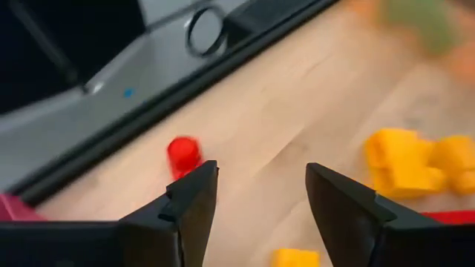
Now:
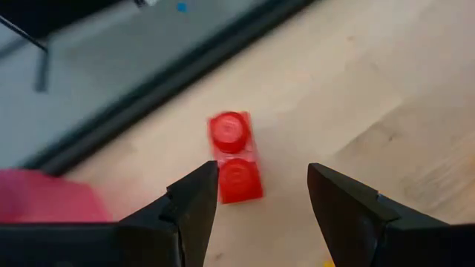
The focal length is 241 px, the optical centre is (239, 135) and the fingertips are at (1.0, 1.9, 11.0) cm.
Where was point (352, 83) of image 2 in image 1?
[270, 117]
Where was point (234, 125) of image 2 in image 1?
[190, 148]
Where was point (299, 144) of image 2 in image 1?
[240, 160]
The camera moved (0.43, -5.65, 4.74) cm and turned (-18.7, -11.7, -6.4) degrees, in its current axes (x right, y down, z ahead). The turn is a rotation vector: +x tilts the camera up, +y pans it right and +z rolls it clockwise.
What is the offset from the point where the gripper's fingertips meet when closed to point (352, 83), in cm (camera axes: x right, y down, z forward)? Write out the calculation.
Same point in image 1: (270, 117)
Lens distortion: small
Without the rotation = (270, 117) rotated by (18.7, 11.7, 6.4) degrees = (334, 37)
Disparity in y = 37 - 83 = -46 px
Pixels from centre = 37 - 135 = -98 px
Depth = (focal length * move down - pixels from centre * move ahead) / disparity = (241 * (-5.65) - (-98) * 4.74) / (-46) = (-1361.65 - (-464.52)) / (-46) = -897.13 / (-46) = 19.5 cm
Right of the camera = (x - centre x) * depth / focal length = (352 - 239) * 19.5 / 241 = 9.1 cm
Down from the camera = (y - centre y) * depth / focal length = (83 - 135) * 19.5 / 241 = -4.2 cm
Offset = (right, down, depth) - fingertips = (9.1, -4.2, 19.5) - (1.0, 1.9, 11.0) = (8.1, -6.1, 8.5) cm
Between the fingers? no
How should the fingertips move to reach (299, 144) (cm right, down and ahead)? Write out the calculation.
Same point in image 1: (240, 160)
Lens distortion: small
Without the rotation = (240, 160) rotated by (18.7, 11.7, 6.4) degrees = (292, 83)
Disparity in y = 83 - 144 = -61 px
Pixels from centre = 83 - 135 = -52 px
Depth = (focal length * move down - pixels from centre * move ahead) / disparity = (241 * (-5.65) - (-52) * 4.74) / (-61) = (-1361.65 - (-246.48)) / (-61) = -1115.17 / (-61) = 18.3 cm
Right of the camera = (x - centre x) * depth / focal length = (299 - 239) * 18.3 / 241 = 4.6 cm
Down from the camera = (y - centre y) * depth / focal length = (144 - 135) * 18.3 / 241 = 0.7 cm
Offset = (right, down, depth) - fingertips = (4.6, 0.7, 18.3) - (1.0, 1.9, 11.0) = (3.6, -1.2, 7.3) cm
Between the fingers? no
